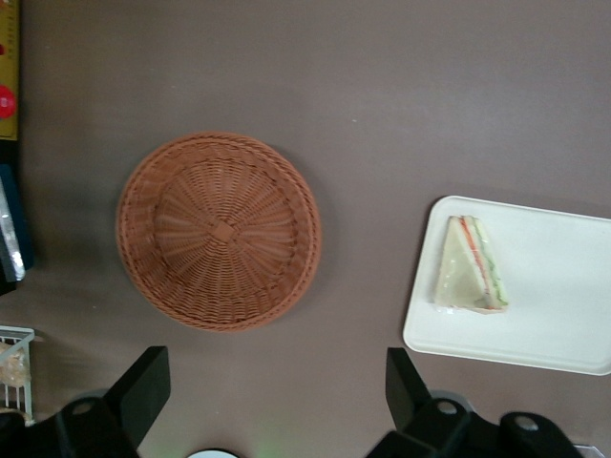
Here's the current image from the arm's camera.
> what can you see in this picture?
a robot's black gripper is over a grey-brown surface with a round wicker basket, a wrapped sandwich on a white tray, and a few other items partly in view at the left edge.
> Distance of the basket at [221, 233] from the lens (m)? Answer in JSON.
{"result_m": 0.569}
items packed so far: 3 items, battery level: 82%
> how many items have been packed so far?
3 items have been packed so far.
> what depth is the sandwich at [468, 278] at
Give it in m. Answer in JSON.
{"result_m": 0.591}
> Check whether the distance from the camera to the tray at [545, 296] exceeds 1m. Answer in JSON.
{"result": false}
